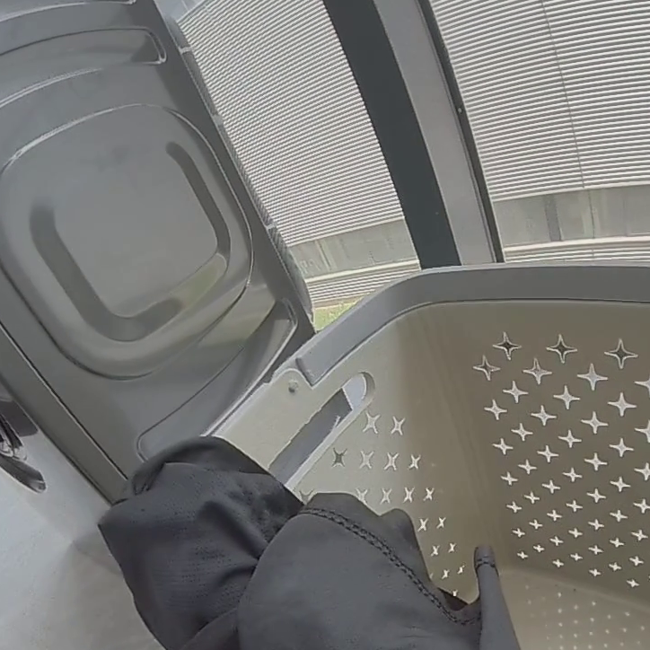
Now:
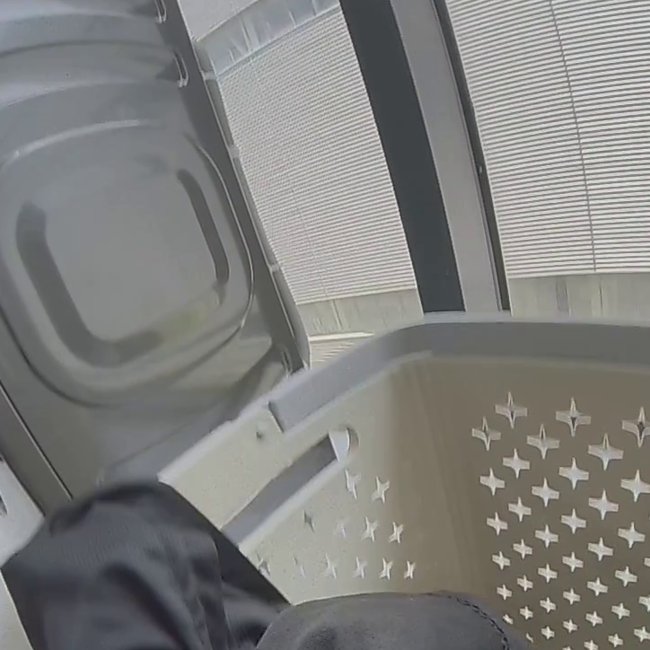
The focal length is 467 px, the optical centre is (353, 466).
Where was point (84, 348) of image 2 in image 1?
[106, 326]
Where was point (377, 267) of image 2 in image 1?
[361, 200]
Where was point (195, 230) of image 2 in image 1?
[192, 200]
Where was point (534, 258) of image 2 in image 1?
[520, 179]
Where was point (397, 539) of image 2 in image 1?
[415, 467]
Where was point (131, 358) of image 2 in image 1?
[151, 330]
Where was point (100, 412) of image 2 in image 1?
[129, 383]
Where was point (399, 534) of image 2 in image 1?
[416, 463]
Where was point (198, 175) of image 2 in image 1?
[187, 146]
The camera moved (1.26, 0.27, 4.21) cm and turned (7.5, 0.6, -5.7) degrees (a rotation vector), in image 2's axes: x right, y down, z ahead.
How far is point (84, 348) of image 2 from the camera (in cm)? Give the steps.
Match in image 1: (106, 326)
Lens distortion: too large to triangulate
Depth by eye ~ 38.0 cm
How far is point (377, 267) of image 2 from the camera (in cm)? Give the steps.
Match in image 1: (361, 200)
Lens distortion: too large to triangulate
Depth by eye ~ 78.4 cm
